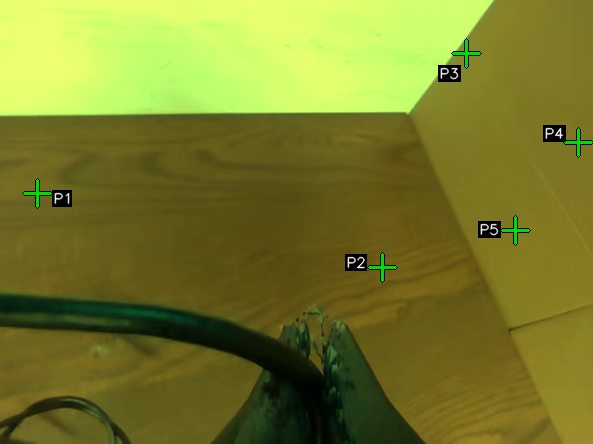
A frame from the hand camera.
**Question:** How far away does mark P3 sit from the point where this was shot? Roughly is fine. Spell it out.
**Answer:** twenty-four inches

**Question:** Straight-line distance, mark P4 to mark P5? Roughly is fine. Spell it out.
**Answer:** six inches

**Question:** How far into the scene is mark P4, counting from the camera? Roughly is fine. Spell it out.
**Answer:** eighteen inches

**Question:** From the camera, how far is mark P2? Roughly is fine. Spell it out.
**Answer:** twenty-two inches

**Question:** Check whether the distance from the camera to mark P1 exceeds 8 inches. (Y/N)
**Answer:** Y

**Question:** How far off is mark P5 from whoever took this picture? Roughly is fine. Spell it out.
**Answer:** twenty-two inches

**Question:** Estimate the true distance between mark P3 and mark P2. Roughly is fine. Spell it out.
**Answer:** fourteen inches

